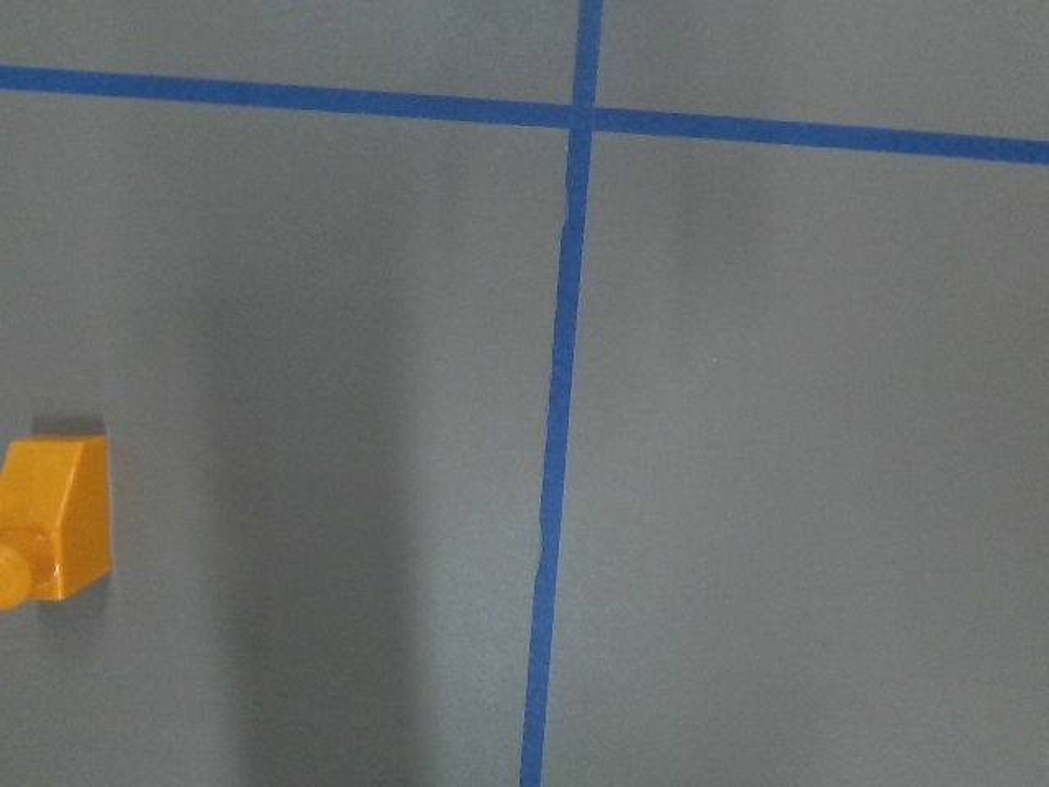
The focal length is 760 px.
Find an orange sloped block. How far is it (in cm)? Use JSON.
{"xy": [53, 518], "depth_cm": 31.0}
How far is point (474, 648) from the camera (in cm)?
35.4
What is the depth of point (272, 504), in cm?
34.5
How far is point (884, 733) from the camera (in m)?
0.36
